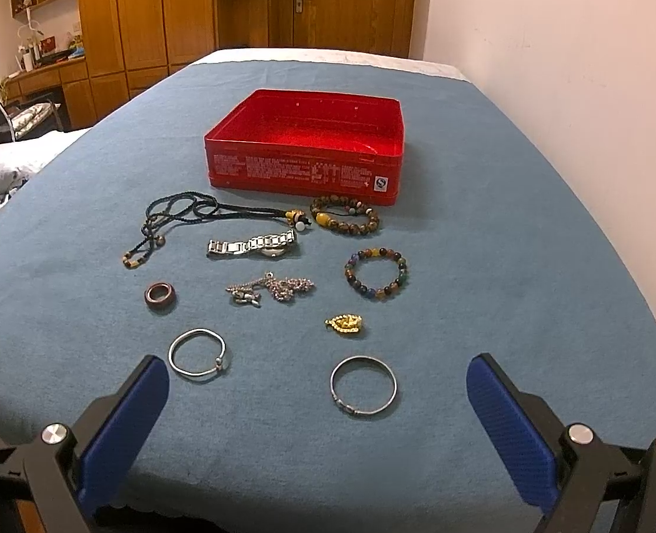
The spot at (x=78, y=253) appears at a camera distance of 13.7 inches.
The spot at (x=63, y=209) and the spot at (x=245, y=32) sit about 93.2 inches from each other.
The picture puts the red tin at (x=304, y=170) at a depth of 16.6 inches.
The spot at (x=245, y=32) appears at a camera distance of 84.5 inches.
